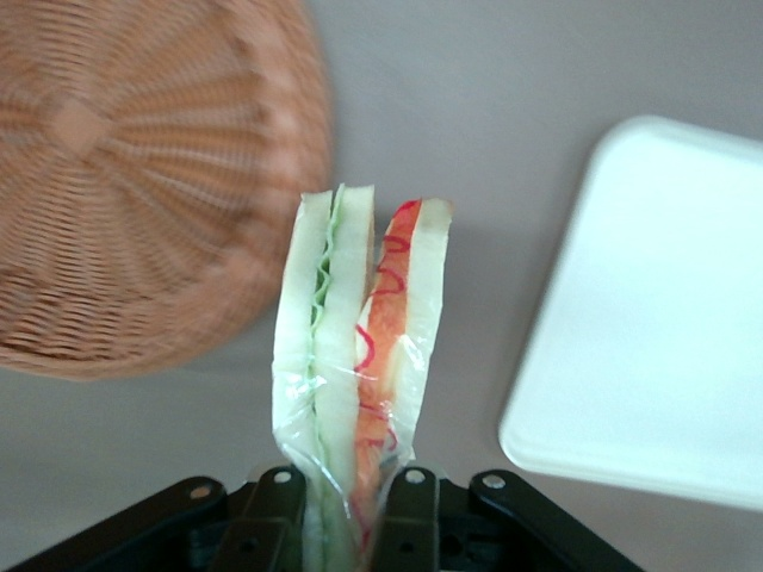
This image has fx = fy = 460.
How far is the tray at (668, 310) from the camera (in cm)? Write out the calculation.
True size ≈ 28.5 cm
Edges: (627, 488), (691, 125)
Size in pixels = √((691 − 627)² + (488 − 125)²) = 369 px
Depth = focal length × true size / size in pixels = 460 × 28.5 / 369 = 35.5 cm
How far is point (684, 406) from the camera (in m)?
0.362
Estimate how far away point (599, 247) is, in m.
0.318
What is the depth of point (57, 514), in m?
0.378
